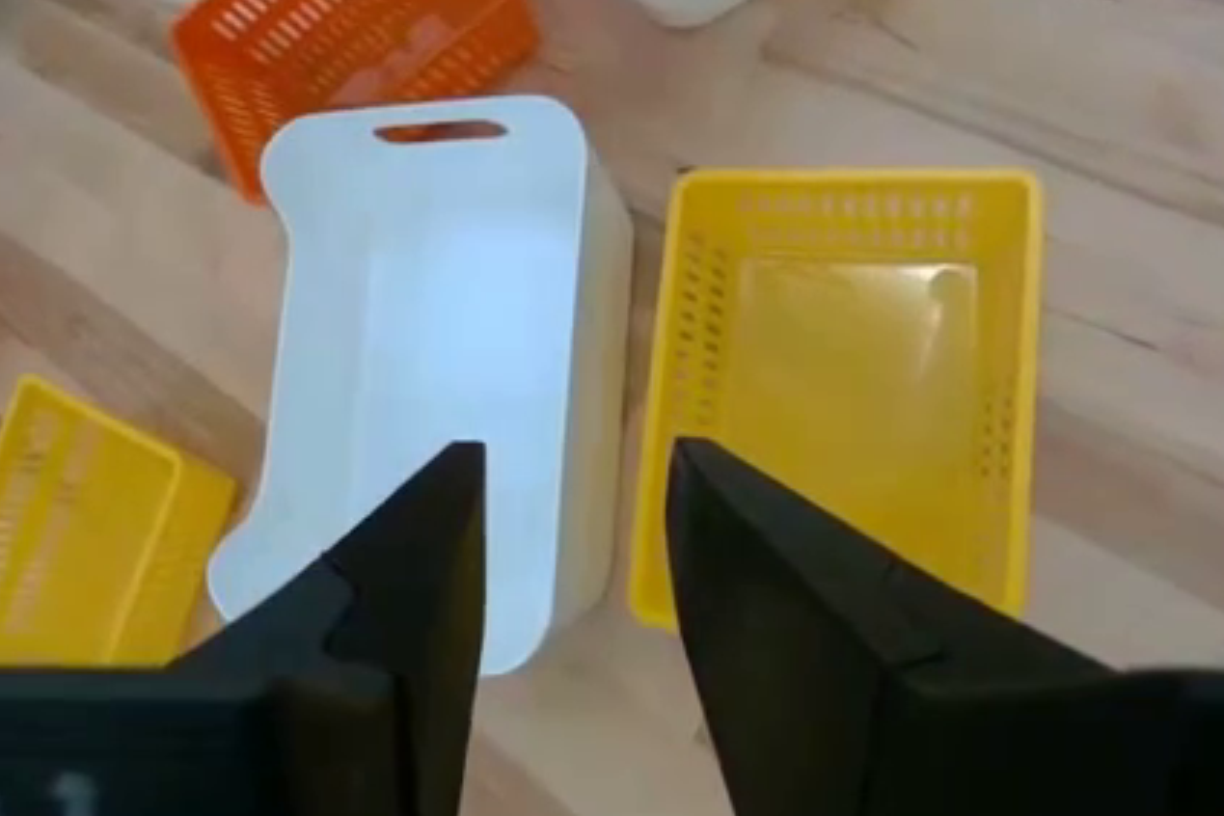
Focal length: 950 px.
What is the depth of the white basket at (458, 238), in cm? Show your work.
Physical span ≈ 14.2 cm
Opposite edges: (279, 354), (620, 400)
Apparent span = √((620 − 279)² + (400 − 354)²) = 344 px
Depth = focal length × physical span ÷ apparent span = 950 × 14.2 ÷ 344 = 39.2 cm
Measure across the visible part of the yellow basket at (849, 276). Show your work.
Physical span ≈ 11.4 cm
Opposite edges: (650, 392), (1032, 405)
Apparent span = √((1032 − 650)² + (405 − 392)²) = 382 px
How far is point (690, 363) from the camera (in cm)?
34.1
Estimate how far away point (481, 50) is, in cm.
40.4
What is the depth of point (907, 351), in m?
0.341
